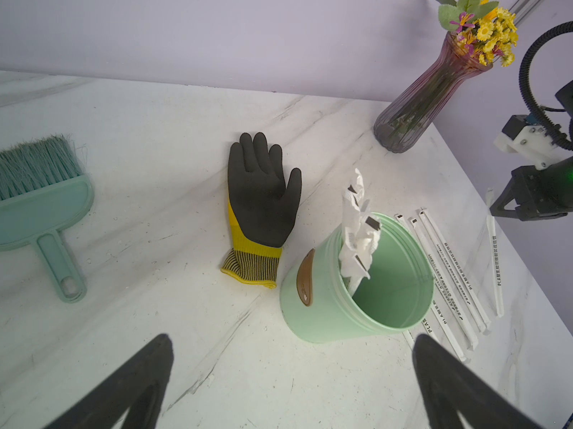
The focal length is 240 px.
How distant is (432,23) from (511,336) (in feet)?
2.033

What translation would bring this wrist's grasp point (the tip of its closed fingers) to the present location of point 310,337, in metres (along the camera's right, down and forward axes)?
(0.026, 0.089, 0.196)

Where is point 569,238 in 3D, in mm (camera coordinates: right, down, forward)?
(632, 51, 514)

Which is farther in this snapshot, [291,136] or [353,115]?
[353,115]

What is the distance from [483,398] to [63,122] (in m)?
0.476

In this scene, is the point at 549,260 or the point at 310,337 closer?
the point at 310,337

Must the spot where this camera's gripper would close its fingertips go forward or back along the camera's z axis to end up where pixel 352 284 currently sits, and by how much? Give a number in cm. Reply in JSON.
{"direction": "forward", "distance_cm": 8.5}

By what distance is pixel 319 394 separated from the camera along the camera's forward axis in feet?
0.965

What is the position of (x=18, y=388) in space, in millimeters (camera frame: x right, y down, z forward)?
(-235, 144, 222)

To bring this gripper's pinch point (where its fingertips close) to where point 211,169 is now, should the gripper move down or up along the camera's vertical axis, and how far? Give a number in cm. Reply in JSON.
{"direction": "up", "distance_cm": 11.4}

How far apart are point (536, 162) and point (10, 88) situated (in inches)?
28.46

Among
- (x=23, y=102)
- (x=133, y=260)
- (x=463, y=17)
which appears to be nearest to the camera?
(x=133, y=260)

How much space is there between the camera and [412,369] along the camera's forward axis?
0.346m

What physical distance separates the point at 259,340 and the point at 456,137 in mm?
754

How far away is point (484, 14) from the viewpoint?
1.185ft

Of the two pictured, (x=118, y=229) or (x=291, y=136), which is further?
(x=291, y=136)

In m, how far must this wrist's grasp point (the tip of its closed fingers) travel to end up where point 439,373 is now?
0.050

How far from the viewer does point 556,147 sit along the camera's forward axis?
310 millimetres

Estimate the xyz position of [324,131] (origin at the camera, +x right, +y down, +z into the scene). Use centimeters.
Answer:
(8.3, -16.7, 51.3)

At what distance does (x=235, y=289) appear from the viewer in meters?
0.316

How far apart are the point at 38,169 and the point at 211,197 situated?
195mm

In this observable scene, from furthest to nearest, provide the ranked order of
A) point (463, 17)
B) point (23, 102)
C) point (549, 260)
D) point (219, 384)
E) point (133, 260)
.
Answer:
point (549, 260) > point (463, 17) > point (23, 102) > point (133, 260) > point (219, 384)

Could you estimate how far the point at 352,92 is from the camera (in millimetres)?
609

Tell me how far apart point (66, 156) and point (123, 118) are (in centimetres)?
9.3

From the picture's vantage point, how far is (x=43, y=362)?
23.4 cm

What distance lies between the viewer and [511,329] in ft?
1.456

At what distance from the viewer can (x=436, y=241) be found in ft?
1.571
